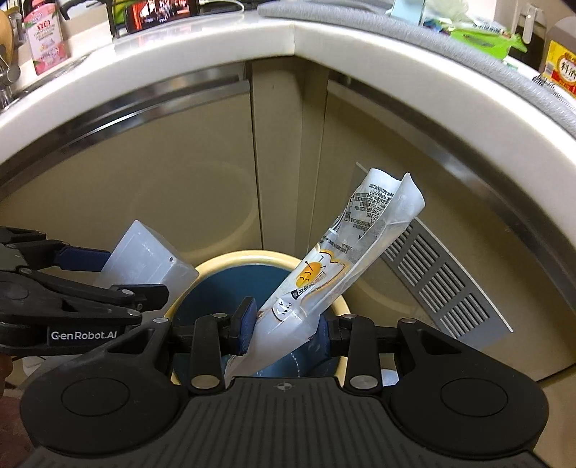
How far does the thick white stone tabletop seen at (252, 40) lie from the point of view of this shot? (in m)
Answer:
0.213 m
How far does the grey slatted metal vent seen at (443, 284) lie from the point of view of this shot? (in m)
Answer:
0.220 m
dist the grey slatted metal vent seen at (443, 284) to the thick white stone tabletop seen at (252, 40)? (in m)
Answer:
0.301 m
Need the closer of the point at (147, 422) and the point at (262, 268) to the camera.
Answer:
the point at (147, 422)
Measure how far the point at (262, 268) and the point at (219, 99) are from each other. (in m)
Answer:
0.279 m
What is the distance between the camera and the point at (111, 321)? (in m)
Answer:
0.105 m
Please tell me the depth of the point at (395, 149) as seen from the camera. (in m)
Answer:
0.214 m
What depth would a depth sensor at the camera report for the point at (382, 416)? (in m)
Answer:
0.044 m
